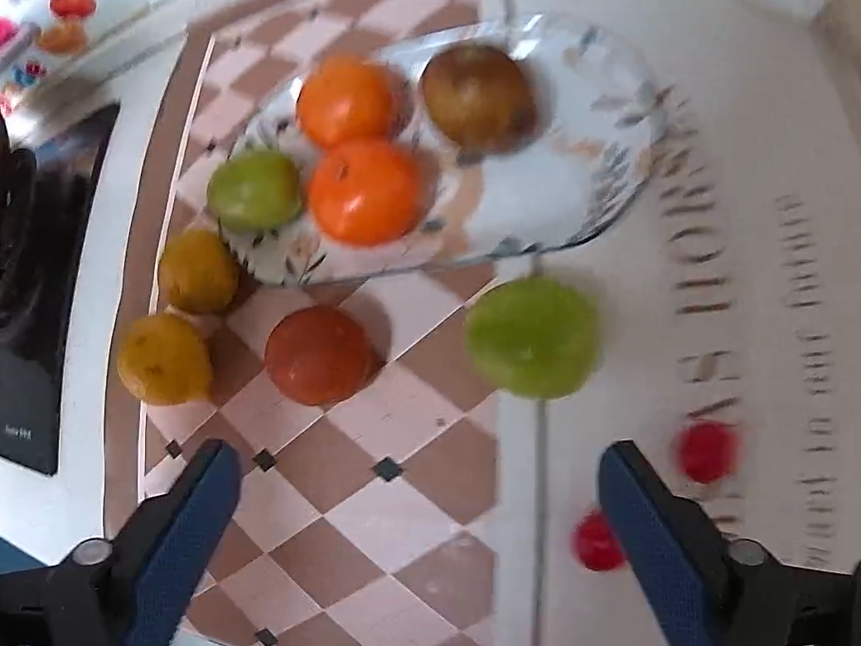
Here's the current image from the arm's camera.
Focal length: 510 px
If the green apple tows the brownish fruit near (477, 97) behind it, which way is the pair heading in the image, left or right?

left

If the arm slides the green apple to the left in the image, does that move it away from or toward the brownish fruit near (477, 97)?

away from

